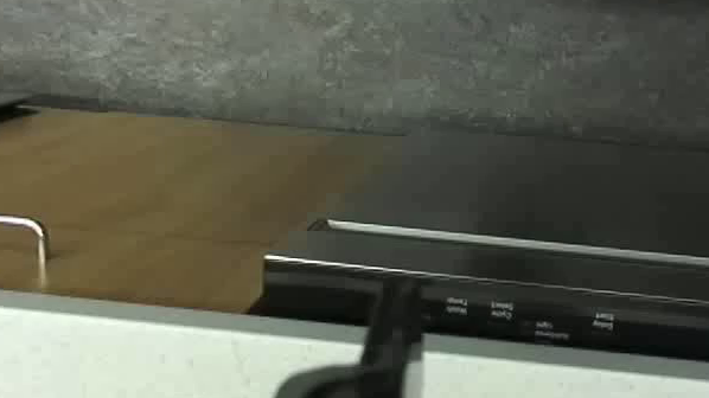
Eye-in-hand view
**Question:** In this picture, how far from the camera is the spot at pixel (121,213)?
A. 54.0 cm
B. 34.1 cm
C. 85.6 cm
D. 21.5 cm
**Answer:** C. 85.6 cm

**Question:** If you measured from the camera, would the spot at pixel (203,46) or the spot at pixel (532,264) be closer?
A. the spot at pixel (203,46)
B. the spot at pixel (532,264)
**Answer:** B. the spot at pixel (532,264)

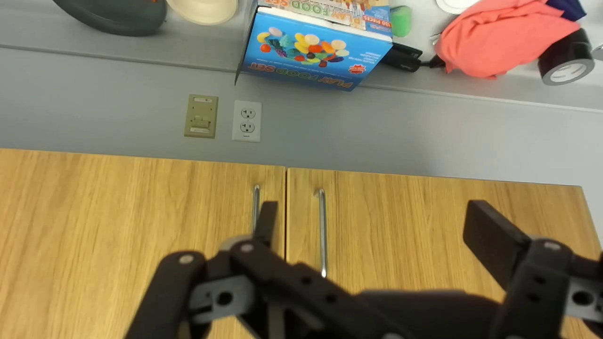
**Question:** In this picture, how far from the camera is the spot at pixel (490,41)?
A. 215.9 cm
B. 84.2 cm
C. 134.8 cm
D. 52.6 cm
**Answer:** B. 84.2 cm

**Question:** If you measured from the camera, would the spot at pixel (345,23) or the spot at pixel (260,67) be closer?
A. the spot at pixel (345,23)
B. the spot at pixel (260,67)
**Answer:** A. the spot at pixel (345,23)

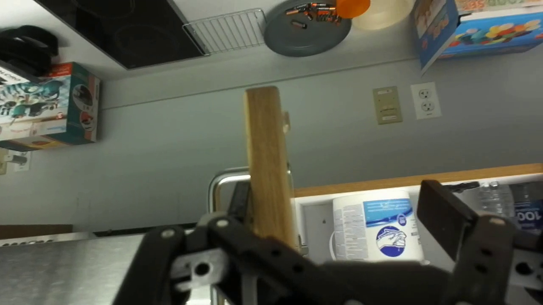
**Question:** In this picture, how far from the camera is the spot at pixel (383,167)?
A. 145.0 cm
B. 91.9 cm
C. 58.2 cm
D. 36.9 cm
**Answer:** B. 91.9 cm

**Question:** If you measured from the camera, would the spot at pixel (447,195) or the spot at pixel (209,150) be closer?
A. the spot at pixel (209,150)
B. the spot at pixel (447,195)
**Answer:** B. the spot at pixel (447,195)

